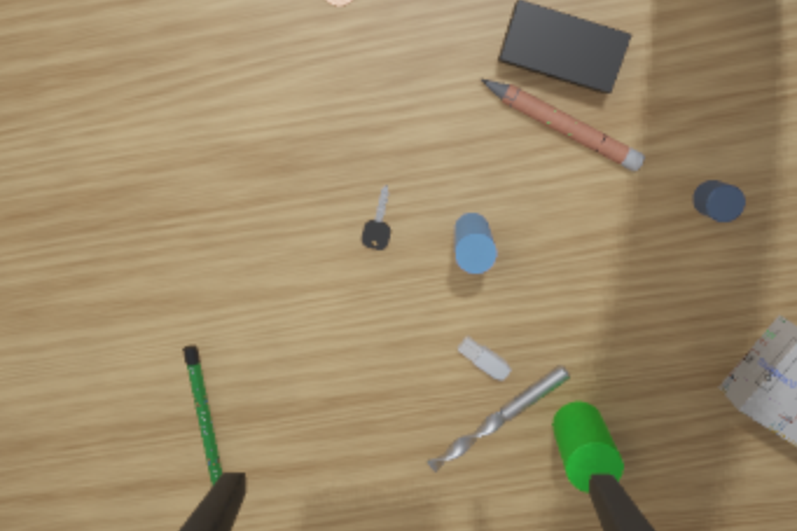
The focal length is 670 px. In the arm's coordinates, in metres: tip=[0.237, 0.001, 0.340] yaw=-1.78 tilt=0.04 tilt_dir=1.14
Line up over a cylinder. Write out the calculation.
Cylinder: at (473, 244)
Where the gripper would land: (436, 232)
Gap right in the image ≈ 0.023 m
Gap up in the image ≈ 0.008 m
Image right, in the arm's axes = (cos(yaw), sin(yaw)) = (cos(-1.78), sin(-1.78)) = (-0.208, -0.978)
Image up, in the arm's axes = (-sin(yaw), cos(yaw)) = (0.978, -0.208)
Move = gap right · image right + gap up · image up = 0.023 · (-0.208, -0.978) + 0.008 · (0.978, -0.208) = (0.003, -0.024) m
Target = tip + move = (0.237, 0.001) + (0.003, -0.024) = (0.240, -0.023) m
Distance to move = √(0.003² + (-0.024)²) = 0.024 m
Lined up to begin with (within 0.02 m)? 0.024 ≥ 0.02, so no
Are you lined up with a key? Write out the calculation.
Key: at (377, 225)
Where the gripper would land: (436, 232)
Gap right in the image ≈ -0.042 m
Gap up in the image ≈ 0.004 m
Image right, in the arm's axes = (cos(yaw), sin(yaw)) = (cos(-1.78), sin(-1.78)) = (-0.208, -0.978)
Image up, in the arm's axes = (-sin(yaw), cos(yaw)) = (0.978, -0.208)
Move = gap right · image right + gap up · image up = -0.042 · (-0.208, -0.978) + 0.004 · (0.978, -0.208) = (0.013, 0.040) m
Target = tip + move = (0.237, 0.001) + (0.013, 0.040) = (0.250, 0.041) m
Distance to move = √(0.013² + 0.040²) = 0.042 m
Lined up (within 0.02 m)? 0.042 ≥ 0.02, so no
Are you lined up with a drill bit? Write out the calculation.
Drill bit: at (506, 415)
Where the gripper would land: (436, 232)
Gap right in the image ≈ 0.053 m
Gap up in the image ≈ -0.135 m
Image right, in the arm's axes = (cos(yaw), sin(yaw)) = (cos(-1.78), sin(-1.78)) = (-0.208, -0.978)
Image up, in the arm's axes = (-sin(yaw), cos(yaw)) = (0.978, -0.208)
Move = gap right · image right + gap up · image up = 0.053 · (-0.208, -0.978) + (-0.135) · (0.978, -0.208) = (-0.143, -0.024) m
Target = tip + move = (0.237, 0.001) + (-0.143, -0.024) = (0.094, -0.023) m
Distance to move = √((-0.143)² + (-0.024)²) = 0.145 m
Lined up (within 0.02 m)? 0.145 ≥ 0.02, so no
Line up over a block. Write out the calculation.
Block: at (564, 47)
Where the gripper would land: (436, 232)
Gap right in the image ≈ 0.077 m
Gap up in the image ≈ 0.123 m
Image right, in the arm's axes = (cos(yaw), sin(yaw)) = (cos(-1.78), sin(-1.78)) = (-0.208, -0.978)
Image up, in the arm's axes = (-sin(yaw), cos(yaw)) = (0.978, -0.208)
Move = gap right · image right + gap up · image up = 0.077 · (-0.208, -0.978) + 0.123 · (0.978, -0.208) = (0.104, -0.101) m
Target = tip + move = (0.237, 0.001) + (0.104, -0.101) = (0.341, -0.100) m
Distance to move = √(0.104² + (-0.101)²) = 0.145 m
Lined up to begin with (within 0.02 m)? 0.145 ≥ 0.02, so no
